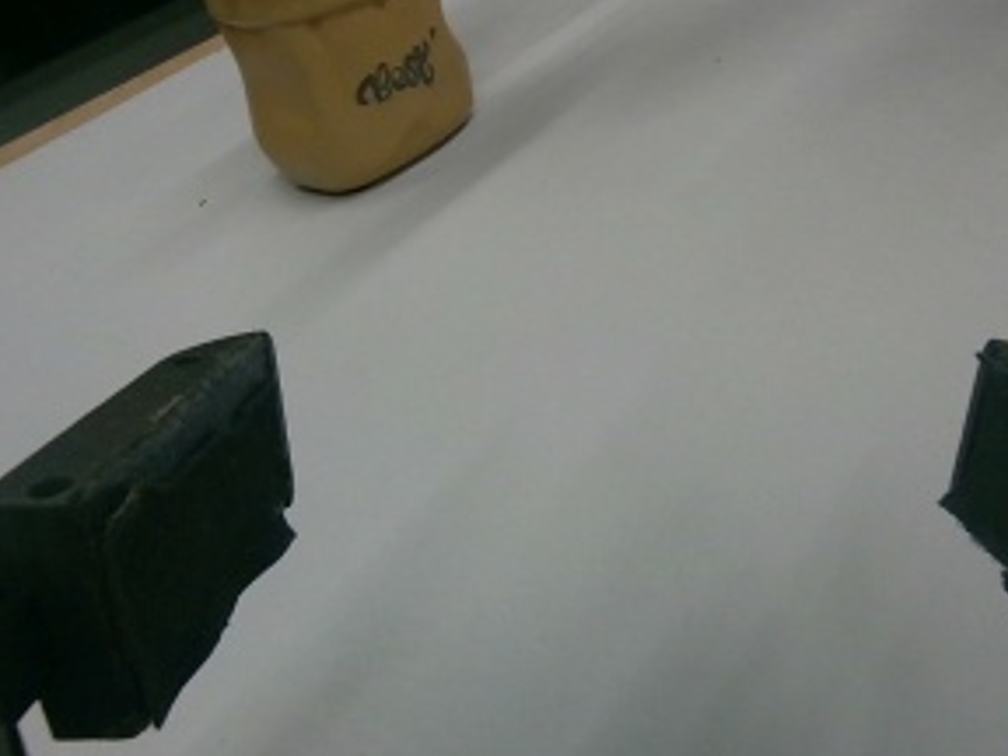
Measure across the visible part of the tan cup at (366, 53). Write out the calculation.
Real size ≈ 7.2 cm
Endpoints: (249, 98), (442, 25)
Apparent size = √((442 - 249)² + (98 - 25)²) = 206 px
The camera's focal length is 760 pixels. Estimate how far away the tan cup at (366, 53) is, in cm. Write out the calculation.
Depth = focal length × real size / apparent size = 760 × 7.2 / 206 = 26.6 cm
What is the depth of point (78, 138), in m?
0.38
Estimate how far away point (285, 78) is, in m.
0.25
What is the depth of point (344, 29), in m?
0.24
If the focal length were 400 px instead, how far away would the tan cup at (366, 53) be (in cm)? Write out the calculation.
Depth = focal length × real size / apparent size = 400 × 7.2 / 206 = 14.0 cm
